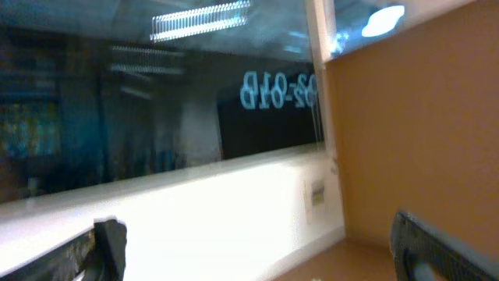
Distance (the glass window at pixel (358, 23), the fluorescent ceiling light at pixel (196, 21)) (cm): 78
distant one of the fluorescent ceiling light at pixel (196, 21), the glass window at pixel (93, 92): fluorescent ceiling light
